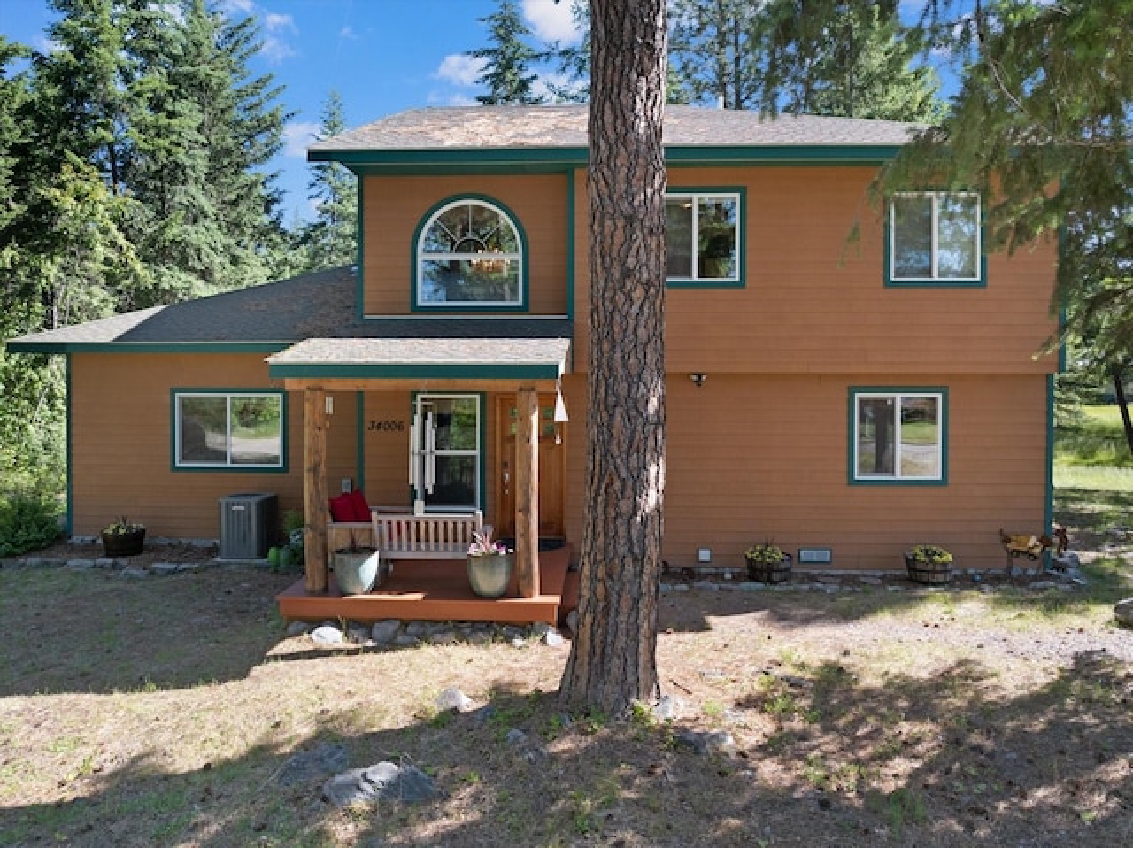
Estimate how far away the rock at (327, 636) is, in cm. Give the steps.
Opposite edges: (309, 635), (344, 635)
True span ≈ 33.9 cm
Span in pixels = 344 - 309 = 35 px
Focal length ≈ 770 px
Depth = focal length · true span / span in pixels = 770 · 33.9 / 35 = 745.8 cm
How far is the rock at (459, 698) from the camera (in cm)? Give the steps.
Opposite edges: (436, 700), (476, 703)
True span ≈ 30.9 cm
Span in pixels = √((476 - 436)² + (703 - 700)²) = 40 px
Depth = focal length · true span / span in pixels = 770 · 30.9 / 40 = 594.8 cm
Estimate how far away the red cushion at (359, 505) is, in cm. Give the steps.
Opposite edges: (357, 487), (363, 523)
True span ≈ 39.2 cm
Span in pixels = √((363 - 357)² + (523 - 487)²) = 36 px
Depth = focal length · true span / span in pixels = 770 · 39.2 / 36 = 838.4 cm
